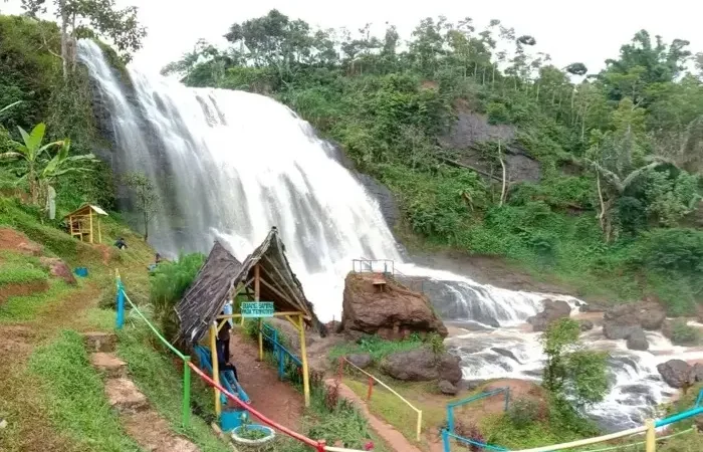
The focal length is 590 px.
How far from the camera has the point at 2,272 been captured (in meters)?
10.1

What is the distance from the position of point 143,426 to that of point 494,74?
158 feet

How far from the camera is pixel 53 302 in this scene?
1048 cm

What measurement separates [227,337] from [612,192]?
2769cm

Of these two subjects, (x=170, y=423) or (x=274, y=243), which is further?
(x=274, y=243)

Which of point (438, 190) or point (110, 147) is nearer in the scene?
point (110, 147)

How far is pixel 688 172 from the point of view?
34.8 m

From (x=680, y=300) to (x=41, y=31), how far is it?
97.8ft

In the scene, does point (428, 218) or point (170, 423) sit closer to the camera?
point (170, 423)

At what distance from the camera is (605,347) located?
19922 mm

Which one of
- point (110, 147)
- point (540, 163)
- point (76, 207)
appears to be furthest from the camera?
point (540, 163)

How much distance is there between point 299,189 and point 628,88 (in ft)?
111

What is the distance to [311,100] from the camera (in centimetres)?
3956

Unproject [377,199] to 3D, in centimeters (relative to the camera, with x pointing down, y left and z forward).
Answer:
(-143, -137, 3162)

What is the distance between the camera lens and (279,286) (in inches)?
395

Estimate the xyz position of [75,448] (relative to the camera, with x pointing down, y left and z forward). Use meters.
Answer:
(2.07, 2.56, 5.48)

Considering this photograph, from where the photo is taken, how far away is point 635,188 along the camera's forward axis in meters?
31.6

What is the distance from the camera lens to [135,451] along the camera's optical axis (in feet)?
19.3

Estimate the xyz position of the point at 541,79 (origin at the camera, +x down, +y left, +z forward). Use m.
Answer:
(-12.00, -15.63, 48.47)

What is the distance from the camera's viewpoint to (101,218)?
20984 millimetres

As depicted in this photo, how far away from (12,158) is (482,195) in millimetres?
24221

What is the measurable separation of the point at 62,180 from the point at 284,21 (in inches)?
1280

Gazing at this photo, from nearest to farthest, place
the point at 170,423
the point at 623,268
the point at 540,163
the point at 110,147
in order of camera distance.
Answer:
the point at 170,423
the point at 110,147
the point at 623,268
the point at 540,163
